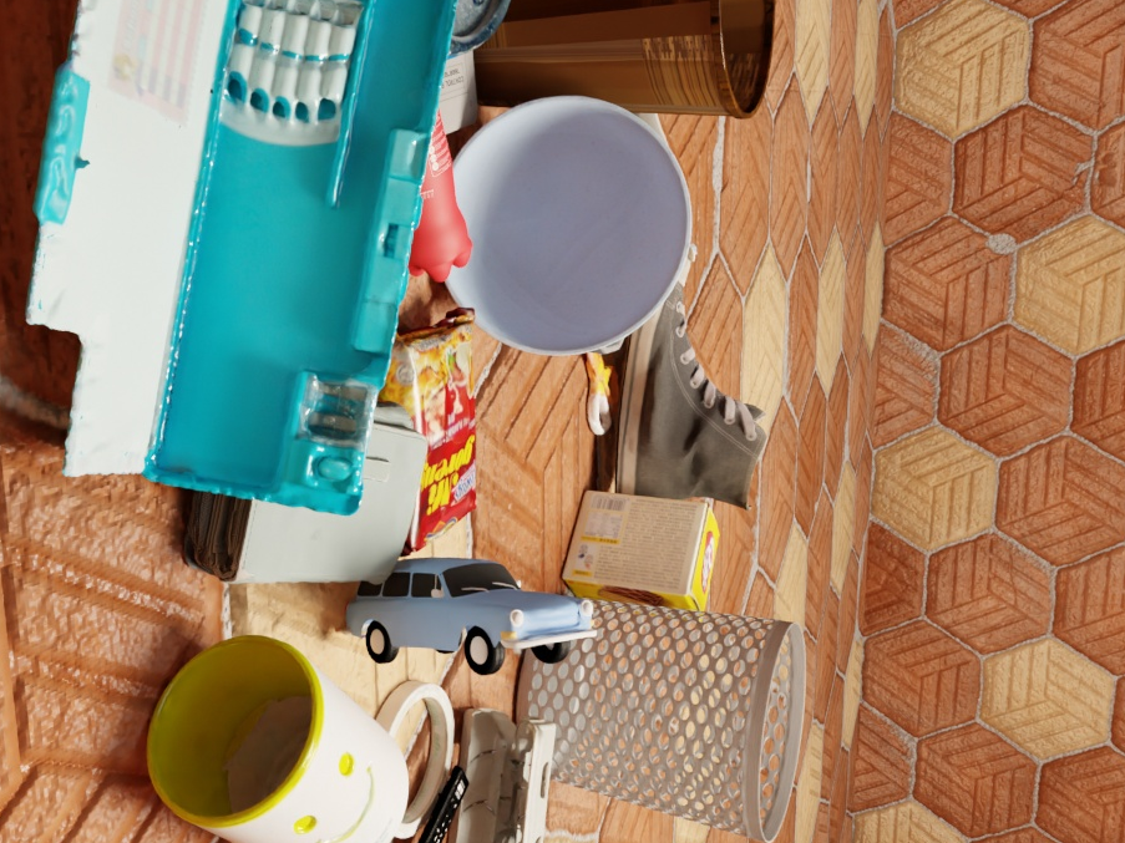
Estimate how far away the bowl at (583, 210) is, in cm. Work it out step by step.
Opposite edges: (566, 95), (566, 356)
Actual size ≈ 16.0 cm
Apparent size = 356 - 95 = 261 px
Focal length ≈ 1140 px
Depth = focal length × actual size / apparent size = 1140 × 16.0 / 261 = 69.9 cm
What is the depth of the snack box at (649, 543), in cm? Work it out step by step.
Opposite edges: (570, 541), (714, 558)
Actual size ≈ 11.8 cm
Apparent size = √((714 - 570)² + (558 - 541)²) = 145 px
Depth = focal length × actual size / apparent size = 1140 × 11.8 / 145 = 92.8 cm
